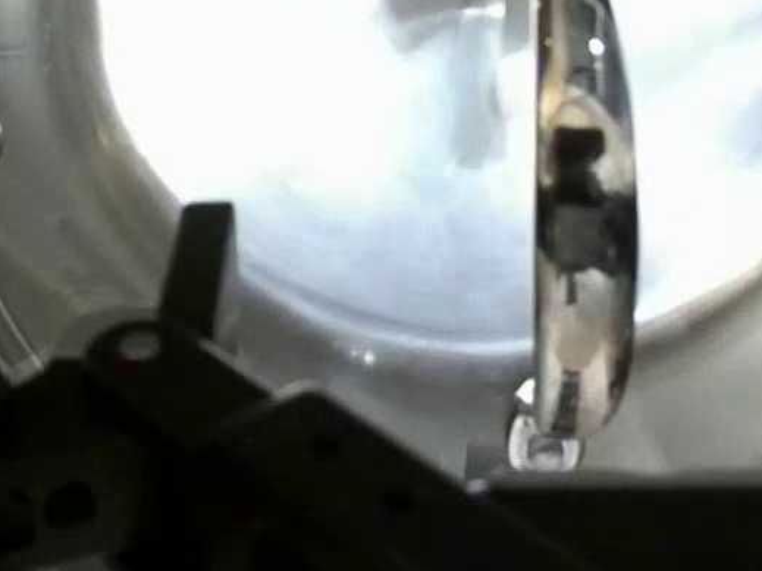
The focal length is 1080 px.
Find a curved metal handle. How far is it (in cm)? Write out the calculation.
Location: (583, 109)
Endpoints: (537, 117), (630, 113)
Size in the image = sqrt((630 - 537)^2 + (117 - 113)^2) = 93 px
Actual size: about 1.2 cm
Distance = focal length * actual size / size in the image = 1080 * 1.2 / 93 = 13.9 cm
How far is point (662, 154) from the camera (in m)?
0.317
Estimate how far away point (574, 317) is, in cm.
15.5
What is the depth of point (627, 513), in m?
0.093
